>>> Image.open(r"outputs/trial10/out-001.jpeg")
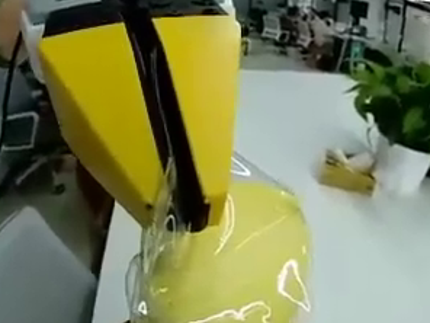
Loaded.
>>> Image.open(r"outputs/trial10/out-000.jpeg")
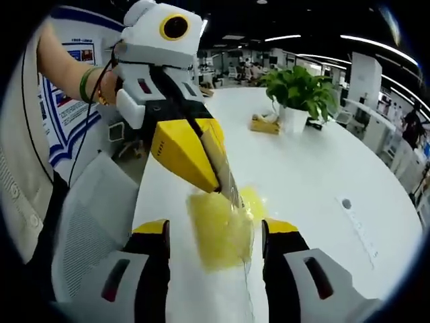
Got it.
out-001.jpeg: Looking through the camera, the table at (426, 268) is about 44 centimetres away.
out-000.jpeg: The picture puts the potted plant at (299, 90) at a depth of 45 centimetres.
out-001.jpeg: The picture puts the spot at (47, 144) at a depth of 200 centimetres.
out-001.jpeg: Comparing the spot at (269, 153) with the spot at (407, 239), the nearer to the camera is the spot at (407, 239).
